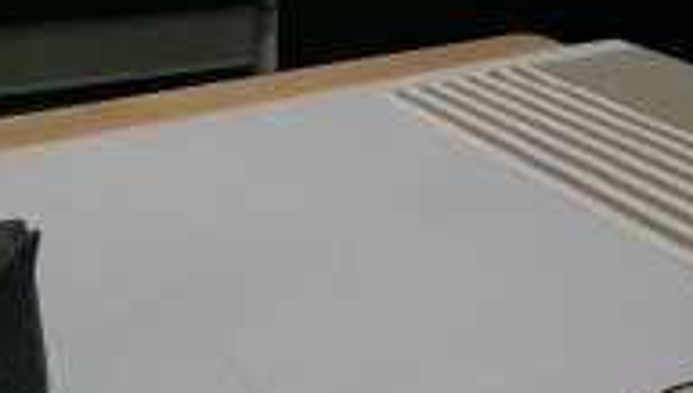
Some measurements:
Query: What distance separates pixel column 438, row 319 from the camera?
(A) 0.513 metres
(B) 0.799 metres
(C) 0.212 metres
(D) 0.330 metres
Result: (D)
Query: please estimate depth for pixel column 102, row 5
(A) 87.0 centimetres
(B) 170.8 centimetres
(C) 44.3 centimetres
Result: (B)
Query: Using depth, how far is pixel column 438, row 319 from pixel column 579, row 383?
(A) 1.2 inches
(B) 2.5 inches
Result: (B)
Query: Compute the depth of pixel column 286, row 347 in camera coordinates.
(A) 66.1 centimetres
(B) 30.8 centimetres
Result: (B)
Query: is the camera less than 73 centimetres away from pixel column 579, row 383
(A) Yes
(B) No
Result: (A)
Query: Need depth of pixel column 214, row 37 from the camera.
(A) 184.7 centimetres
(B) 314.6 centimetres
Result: (A)
